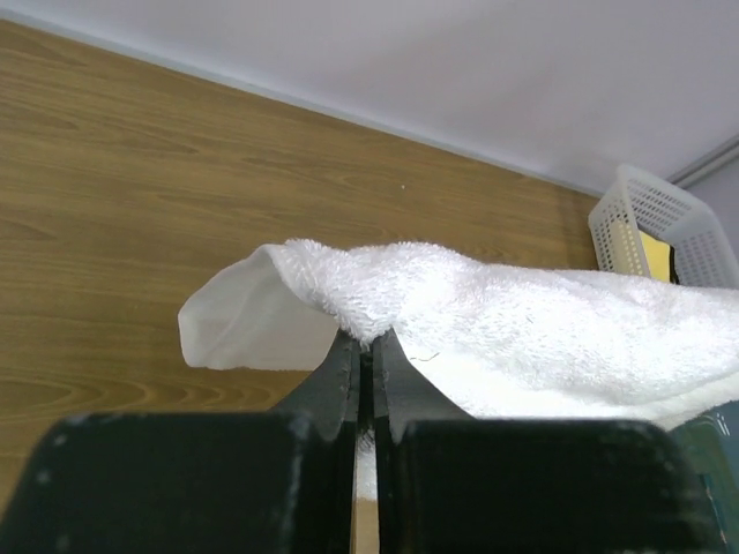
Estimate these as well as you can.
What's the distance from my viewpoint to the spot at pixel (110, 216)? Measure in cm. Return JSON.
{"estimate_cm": 45.4}

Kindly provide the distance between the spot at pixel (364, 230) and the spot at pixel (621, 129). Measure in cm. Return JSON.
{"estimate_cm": 49.4}

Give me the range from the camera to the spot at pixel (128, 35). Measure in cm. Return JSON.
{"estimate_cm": 54.6}

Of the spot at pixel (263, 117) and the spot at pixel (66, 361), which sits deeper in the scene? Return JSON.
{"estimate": "spot at pixel (263, 117)"}

